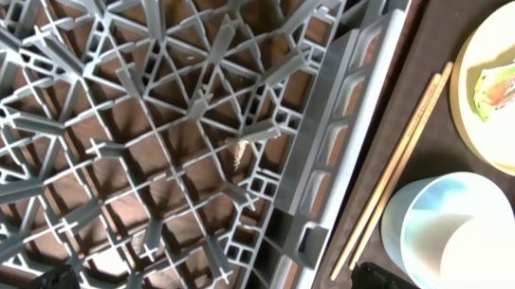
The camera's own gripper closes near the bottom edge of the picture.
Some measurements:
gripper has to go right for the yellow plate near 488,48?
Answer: yes
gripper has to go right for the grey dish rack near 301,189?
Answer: yes
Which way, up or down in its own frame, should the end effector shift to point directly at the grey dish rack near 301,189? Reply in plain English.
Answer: Go down.
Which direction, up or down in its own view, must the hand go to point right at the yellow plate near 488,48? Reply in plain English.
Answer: Needs to go up.
